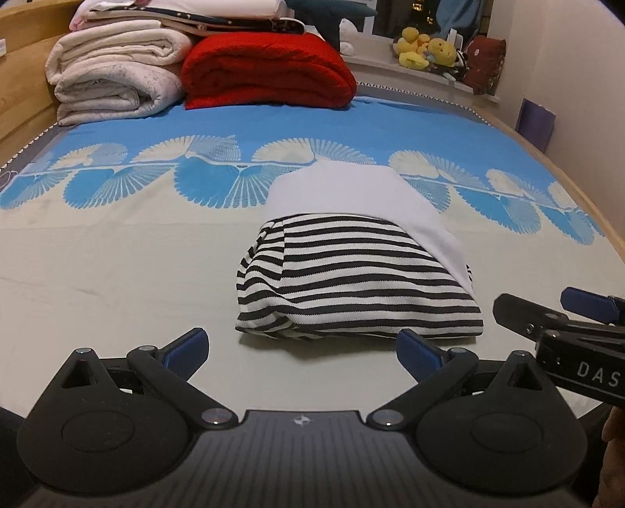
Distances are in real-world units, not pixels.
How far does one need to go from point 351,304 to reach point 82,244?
1.407 feet

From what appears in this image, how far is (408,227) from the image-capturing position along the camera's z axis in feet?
1.107

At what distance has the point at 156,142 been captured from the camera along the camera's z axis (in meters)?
0.645

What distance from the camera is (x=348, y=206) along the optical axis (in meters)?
0.347

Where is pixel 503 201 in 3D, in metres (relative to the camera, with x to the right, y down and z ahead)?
(0.486, -0.150, 0.591)

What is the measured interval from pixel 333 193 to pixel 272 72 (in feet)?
2.220

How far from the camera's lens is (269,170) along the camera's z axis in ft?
1.826

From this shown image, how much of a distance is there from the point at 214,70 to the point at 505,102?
1555mm

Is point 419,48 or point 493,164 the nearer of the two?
point 493,164

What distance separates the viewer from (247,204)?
0.474m

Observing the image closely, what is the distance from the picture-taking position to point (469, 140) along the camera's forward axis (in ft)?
2.910

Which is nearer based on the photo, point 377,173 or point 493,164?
point 377,173

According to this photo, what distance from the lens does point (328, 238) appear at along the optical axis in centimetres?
31.2

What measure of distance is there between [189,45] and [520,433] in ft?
3.804

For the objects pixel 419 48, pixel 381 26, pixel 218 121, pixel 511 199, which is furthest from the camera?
pixel 381 26

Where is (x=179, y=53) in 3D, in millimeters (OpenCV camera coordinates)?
(-438, -717, 741)

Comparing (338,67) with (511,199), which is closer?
(511,199)

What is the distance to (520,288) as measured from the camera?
0.391 m

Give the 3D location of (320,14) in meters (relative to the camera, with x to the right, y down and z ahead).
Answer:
(0.052, -0.927, 0.798)

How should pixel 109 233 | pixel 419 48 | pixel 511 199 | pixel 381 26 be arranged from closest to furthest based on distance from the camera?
pixel 109 233, pixel 511 199, pixel 419 48, pixel 381 26

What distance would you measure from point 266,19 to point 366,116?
0.499m

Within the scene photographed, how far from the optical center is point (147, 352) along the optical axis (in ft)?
0.292

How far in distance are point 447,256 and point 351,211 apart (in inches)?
5.11
